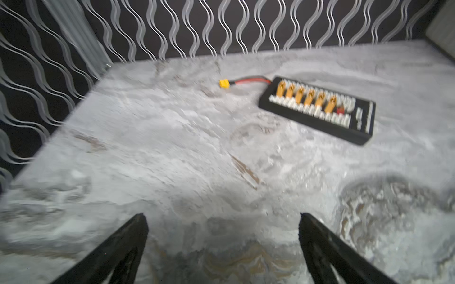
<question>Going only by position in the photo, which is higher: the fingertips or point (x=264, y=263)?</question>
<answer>the fingertips</answer>
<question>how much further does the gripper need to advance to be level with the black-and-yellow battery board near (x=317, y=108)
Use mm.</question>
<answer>150 millimetres</answer>
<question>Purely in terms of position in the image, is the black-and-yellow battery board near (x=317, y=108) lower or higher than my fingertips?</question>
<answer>higher</answer>
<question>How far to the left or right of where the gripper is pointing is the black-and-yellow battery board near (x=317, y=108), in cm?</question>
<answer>12.9 centimetres to the right</answer>
